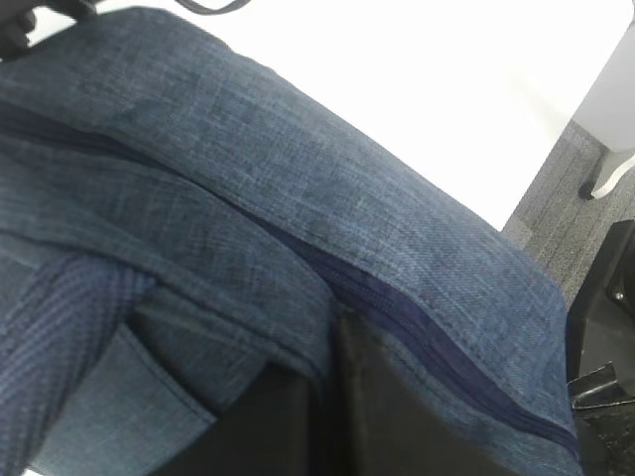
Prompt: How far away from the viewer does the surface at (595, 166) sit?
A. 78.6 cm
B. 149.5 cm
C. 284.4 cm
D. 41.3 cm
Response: B

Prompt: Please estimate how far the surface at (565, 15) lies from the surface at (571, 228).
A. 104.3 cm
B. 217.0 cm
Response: A

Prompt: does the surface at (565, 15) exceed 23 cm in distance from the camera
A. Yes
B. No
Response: A

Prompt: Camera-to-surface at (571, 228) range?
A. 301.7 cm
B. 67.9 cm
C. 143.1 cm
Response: C

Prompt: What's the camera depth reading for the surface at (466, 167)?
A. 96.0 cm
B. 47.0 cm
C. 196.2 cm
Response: B

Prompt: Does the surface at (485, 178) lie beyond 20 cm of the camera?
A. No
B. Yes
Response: B

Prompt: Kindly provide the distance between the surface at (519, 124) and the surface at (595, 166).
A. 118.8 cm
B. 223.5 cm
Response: A

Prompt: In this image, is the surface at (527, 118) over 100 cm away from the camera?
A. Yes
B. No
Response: B

